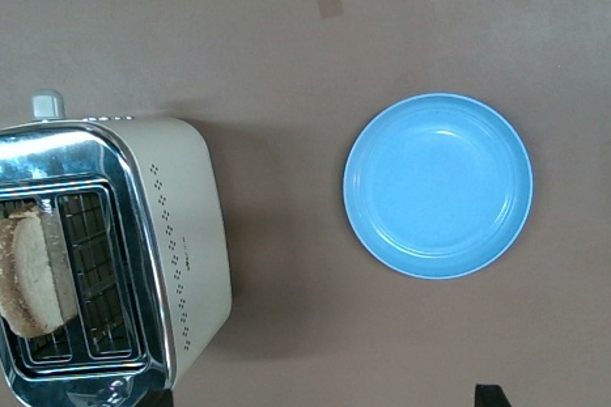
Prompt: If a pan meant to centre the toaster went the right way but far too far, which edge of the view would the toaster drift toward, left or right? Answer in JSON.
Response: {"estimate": "right"}

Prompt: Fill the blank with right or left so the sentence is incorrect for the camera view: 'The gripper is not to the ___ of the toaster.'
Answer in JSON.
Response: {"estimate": "right"}

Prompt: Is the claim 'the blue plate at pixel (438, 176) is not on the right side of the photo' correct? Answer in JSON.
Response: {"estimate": "no"}

